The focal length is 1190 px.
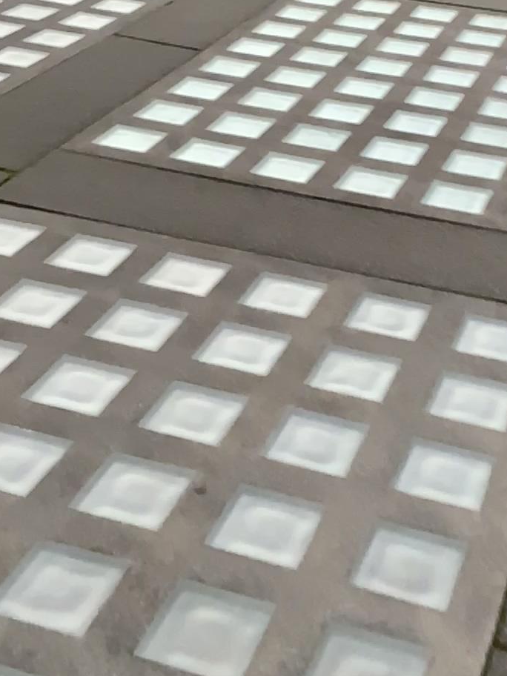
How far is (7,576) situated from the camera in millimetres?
2116

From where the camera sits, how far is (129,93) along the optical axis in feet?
13.6

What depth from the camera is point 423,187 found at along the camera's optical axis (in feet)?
11.6

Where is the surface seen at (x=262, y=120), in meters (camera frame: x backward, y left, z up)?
(-3.95, -0.03, 0.73)

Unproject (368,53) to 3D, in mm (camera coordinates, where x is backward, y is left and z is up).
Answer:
(-4536, -447, 1109)

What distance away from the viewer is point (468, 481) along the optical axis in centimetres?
235

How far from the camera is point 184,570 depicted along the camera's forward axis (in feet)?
6.97

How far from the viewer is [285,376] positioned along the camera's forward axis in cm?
268

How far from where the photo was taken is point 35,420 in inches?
98.7

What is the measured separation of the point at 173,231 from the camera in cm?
325

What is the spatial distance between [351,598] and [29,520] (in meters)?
0.61

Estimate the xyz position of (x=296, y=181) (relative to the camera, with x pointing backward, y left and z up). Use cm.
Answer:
(-354, -13, 47)

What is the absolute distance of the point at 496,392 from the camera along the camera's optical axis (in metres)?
2.61
